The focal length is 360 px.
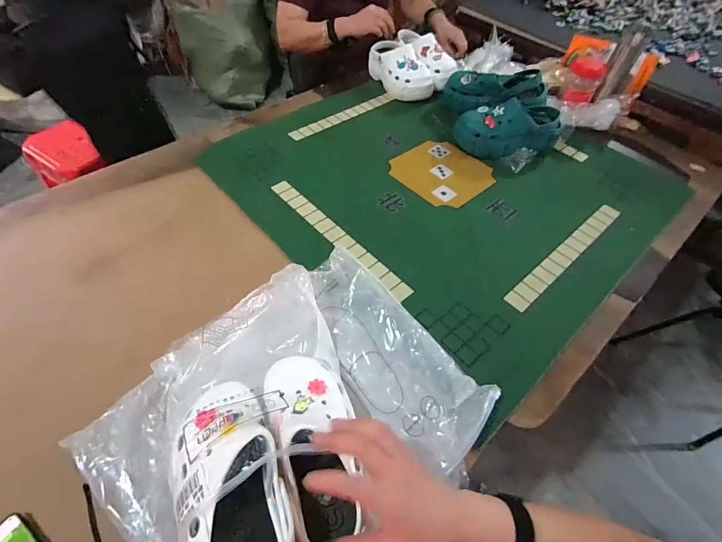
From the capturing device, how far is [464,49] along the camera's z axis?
125.0 centimetres

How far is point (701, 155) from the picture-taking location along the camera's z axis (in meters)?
1.027

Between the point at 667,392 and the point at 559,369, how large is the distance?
1.235 metres

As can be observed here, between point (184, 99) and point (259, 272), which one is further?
point (184, 99)

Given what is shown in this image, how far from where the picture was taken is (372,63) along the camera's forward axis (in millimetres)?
1153

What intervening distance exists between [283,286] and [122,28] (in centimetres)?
95.9

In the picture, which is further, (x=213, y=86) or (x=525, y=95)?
(x=213, y=86)

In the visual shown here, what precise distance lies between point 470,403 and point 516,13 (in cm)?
158.3

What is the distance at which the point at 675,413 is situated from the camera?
1340 millimetres

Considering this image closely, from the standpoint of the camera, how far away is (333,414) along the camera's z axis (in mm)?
445

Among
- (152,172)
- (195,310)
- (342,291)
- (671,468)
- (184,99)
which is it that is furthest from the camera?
(184,99)

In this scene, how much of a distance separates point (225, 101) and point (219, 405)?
93.47 inches

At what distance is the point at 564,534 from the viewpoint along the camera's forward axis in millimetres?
385

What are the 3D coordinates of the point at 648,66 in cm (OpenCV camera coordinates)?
(80.0, -56.7, 99.9)

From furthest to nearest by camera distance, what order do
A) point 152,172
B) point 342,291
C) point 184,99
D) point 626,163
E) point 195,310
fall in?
point 184,99 > point 626,163 > point 152,172 > point 195,310 > point 342,291

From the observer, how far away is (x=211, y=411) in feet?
1.402

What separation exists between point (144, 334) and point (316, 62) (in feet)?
3.736

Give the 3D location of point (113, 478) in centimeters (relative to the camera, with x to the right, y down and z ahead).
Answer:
(-30.9, 25.9, 44.9)

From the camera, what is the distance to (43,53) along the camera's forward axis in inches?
35.27

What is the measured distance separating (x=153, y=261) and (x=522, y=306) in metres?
0.698

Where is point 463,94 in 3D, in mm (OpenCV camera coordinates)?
(292, -505, 1028)

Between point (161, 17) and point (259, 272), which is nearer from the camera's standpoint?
point (259, 272)

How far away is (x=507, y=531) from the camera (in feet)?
1.167
